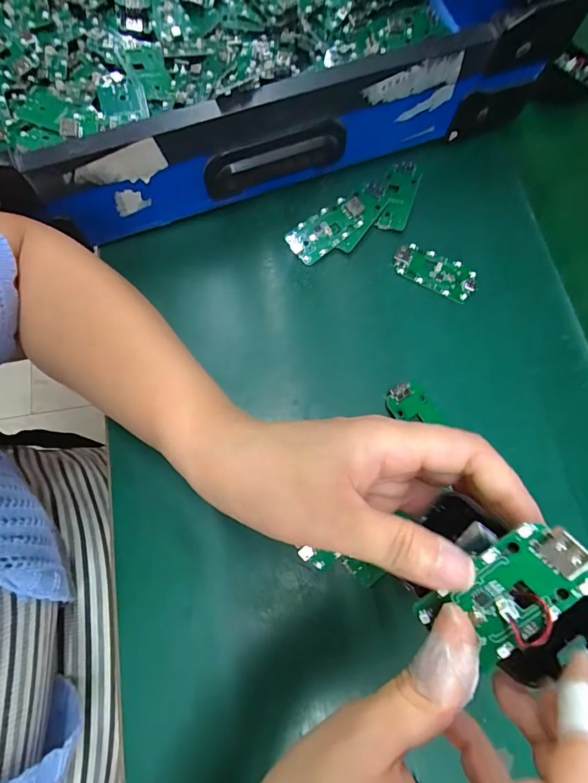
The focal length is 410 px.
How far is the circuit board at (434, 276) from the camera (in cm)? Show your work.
Edge pixels: (395, 252), (475, 290)
Actual span: about 6.8 cm
Span in the image = sqrt((475 - 395)^2 + (290 - 252)^2) = 89 px
Distance = focal length * actual span / span in the image = 410 * 6.8 / 89 = 31.3 cm
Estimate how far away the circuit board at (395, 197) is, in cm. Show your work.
Edge pixels: (405, 162), (390, 231)
Actual span: about 5.7 cm
Span in the image = sqrt((405 - 390)^2 + (231 - 162)^2) = 71 px
Distance = focal length * actual span / span in the image = 410 * 5.7 / 71 = 32.9 cm
